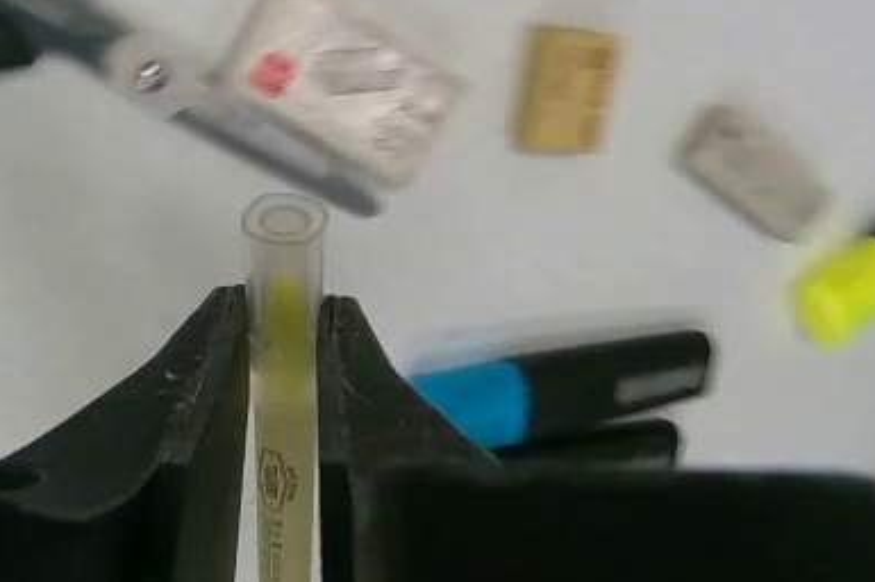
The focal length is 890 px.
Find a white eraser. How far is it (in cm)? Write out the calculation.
Location: (744, 162)
Opposite edges: (730, 206), (782, 137)
Apparent span = sqrt((782 - 730)^2 + (206 - 137)^2) = 86 px
Physical span ≈ 2.5 cm
Depth = focal length * physical span / apparent span = 890 * 2.5 / 86 = 25.9 cm
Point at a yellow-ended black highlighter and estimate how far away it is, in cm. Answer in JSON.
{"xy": [871, 276], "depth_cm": 28.9}
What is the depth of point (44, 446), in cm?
8.4
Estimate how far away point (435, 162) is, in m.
0.241
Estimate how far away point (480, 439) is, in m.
0.259
